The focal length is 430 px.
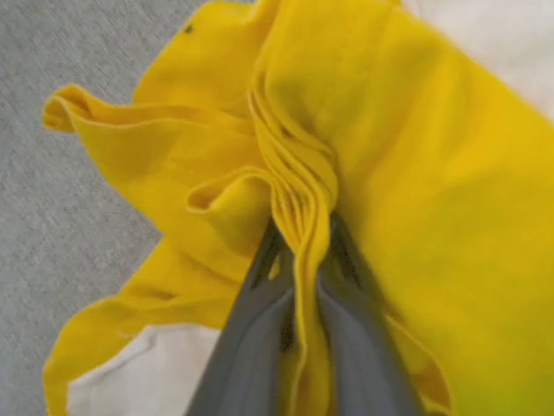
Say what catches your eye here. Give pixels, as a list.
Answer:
- yellow T-shirt [476, 205]

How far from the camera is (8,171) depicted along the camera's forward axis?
0.485 ft

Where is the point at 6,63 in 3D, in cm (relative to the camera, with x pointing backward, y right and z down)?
(-14.4, -9.0, -4.8)

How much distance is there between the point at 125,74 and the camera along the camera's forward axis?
0.433ft

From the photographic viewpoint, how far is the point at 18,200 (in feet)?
0.485

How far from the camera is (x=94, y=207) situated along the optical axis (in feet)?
0.464

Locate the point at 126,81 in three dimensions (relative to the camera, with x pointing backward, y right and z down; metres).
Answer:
(-0.132, -0.046, -0.039)

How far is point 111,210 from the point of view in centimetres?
14.0

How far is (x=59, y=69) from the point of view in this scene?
0.459 ft

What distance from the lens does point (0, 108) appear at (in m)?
0.147

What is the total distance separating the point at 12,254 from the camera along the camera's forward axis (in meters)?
0.149
